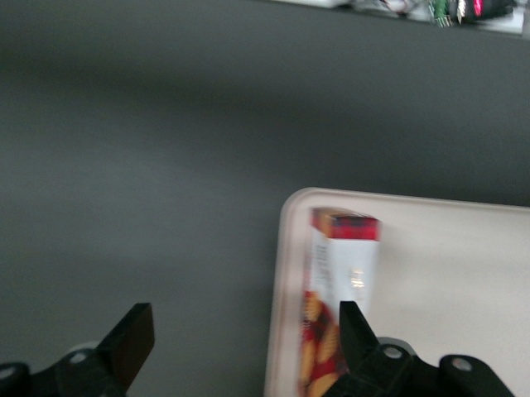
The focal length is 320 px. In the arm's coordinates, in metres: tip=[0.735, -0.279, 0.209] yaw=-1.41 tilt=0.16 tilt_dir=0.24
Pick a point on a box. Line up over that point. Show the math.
Box: at (344, 280)
Spot straight below the gripper: (257, 249)
Error right in the picture ≈ 0.075 m
Error up in the picture ≈ -0.013 m
Picture right, in the arm's axes = (cos(yaw), sin(yaw)) = (cos(-1.41), sin(-1.41)) = (0.160, -0.987)
Picture up, in the arm's axes = (-sin(yaw), cos(yaw)) = (0.987, 0.160)
Move = error right × picture right + error up × picture up = 0.075 × (0.160, -0.987) + (-0.013) × (0.987, 0.160) = (-0.001, -0.076) m
Target = tip + move = (0.735, -0.279) + (-0.001, -0.076) = (0.734, -0.355) m
Distance to move = √((-0.001)² + (-0.076)²) = 0.076 m
Lined up before moving (within 0.02 m)? 0.076 ≥ 0.02, so no
